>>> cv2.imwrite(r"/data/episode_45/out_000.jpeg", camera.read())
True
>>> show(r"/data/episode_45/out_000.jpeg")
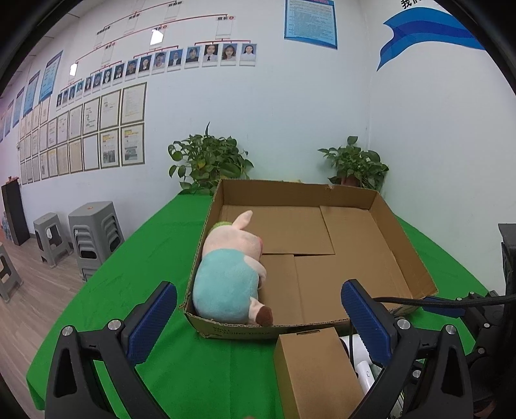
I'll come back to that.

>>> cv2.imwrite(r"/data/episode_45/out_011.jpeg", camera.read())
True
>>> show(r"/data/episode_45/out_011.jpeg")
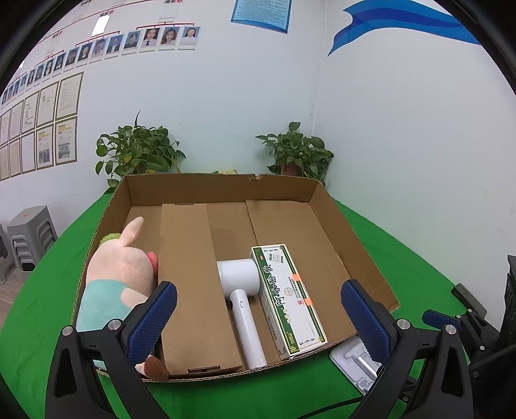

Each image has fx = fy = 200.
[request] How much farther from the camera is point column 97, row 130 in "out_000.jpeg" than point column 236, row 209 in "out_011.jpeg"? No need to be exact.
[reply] 698 mm
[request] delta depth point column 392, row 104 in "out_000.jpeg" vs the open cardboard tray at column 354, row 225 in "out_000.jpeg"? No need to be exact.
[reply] 334 mm
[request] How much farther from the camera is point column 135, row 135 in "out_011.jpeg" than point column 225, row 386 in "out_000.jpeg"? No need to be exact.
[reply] 785 mm
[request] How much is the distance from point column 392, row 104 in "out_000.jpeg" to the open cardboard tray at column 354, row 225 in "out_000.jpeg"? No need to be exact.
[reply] 1039 mm
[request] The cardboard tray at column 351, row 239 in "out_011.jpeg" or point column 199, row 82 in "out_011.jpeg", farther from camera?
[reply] point column 199, row 82 in "out_011.jpeg"
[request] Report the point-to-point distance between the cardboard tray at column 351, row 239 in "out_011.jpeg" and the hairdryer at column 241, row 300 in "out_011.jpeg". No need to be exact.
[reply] 282 mm
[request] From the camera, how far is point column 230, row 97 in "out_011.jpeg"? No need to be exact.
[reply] 1127 mm
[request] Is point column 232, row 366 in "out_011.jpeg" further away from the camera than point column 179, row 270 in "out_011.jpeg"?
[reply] no
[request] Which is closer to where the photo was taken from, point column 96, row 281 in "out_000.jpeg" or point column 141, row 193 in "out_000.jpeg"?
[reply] point column 96, row 281 in "out_000.jpeg"
